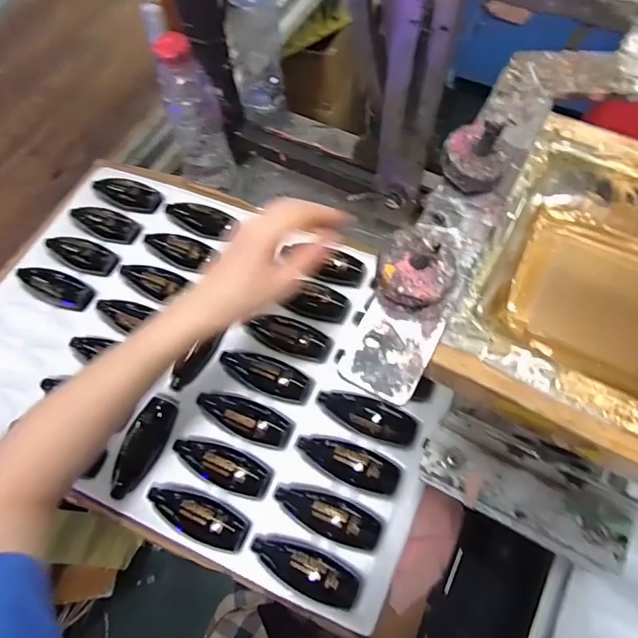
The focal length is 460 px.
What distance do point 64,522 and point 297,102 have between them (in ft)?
3.720

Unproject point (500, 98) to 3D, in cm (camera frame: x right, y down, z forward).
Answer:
(9.8, -11.9, 25.0)

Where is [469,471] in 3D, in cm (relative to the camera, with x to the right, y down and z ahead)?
(10.6, 10.7, 32.6)

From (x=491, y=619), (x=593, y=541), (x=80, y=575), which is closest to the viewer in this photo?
(x=593, y=541)

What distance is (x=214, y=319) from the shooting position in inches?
13.89

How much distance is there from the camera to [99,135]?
782mm

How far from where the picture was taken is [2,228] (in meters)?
0.740

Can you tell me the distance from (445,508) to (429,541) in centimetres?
3.3

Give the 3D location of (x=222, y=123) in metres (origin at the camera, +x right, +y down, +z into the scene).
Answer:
(-0.120, -0.243, 0.577)

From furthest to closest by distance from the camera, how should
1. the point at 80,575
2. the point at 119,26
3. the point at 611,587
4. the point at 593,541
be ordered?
the point at 80,575
the point at 119,26
the point at 611,587
the point at 593,541

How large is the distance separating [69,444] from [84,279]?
0.970ft

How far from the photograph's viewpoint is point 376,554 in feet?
1.403

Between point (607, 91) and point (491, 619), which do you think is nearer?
point (607, 91)

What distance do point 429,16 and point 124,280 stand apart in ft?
1.413

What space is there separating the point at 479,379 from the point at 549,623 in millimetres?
278

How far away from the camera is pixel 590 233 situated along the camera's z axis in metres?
0.244

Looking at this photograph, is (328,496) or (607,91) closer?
(607,91)

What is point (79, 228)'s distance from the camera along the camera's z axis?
2.006ft

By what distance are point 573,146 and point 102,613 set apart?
1468mm

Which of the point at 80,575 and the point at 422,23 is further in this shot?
the point at 80,575

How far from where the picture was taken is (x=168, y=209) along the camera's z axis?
23.93 inches

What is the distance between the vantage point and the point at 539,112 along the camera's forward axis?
9.65 inches

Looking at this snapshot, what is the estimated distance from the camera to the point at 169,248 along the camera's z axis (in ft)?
1.996
